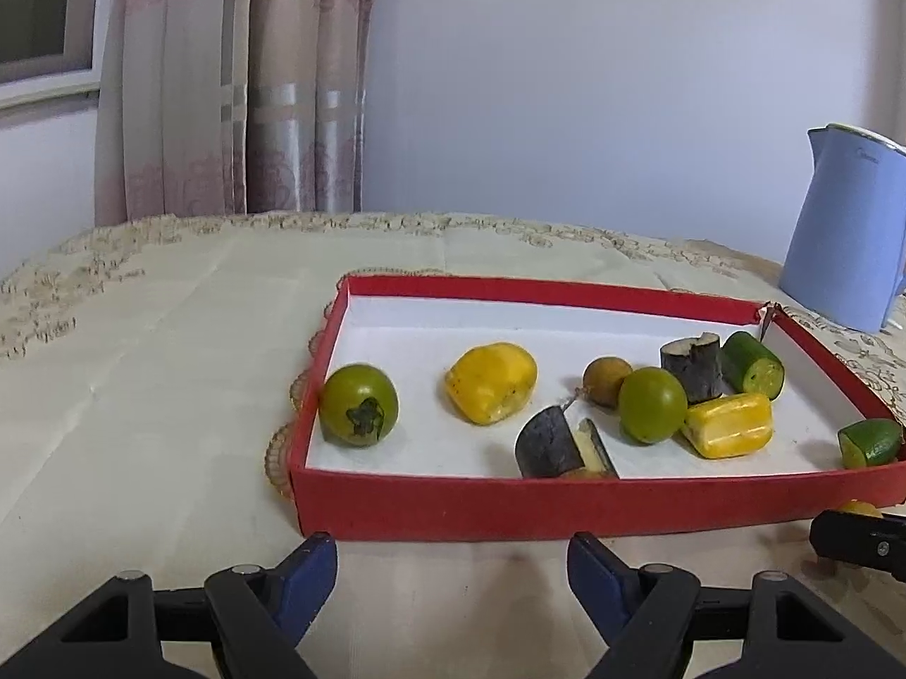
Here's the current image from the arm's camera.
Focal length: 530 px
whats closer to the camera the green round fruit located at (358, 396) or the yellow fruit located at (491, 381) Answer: The nearer one is the green round fruit.
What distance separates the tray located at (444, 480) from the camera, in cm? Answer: Its depth is about 16.8 centimeters.
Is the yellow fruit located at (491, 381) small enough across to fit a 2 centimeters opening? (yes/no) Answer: no
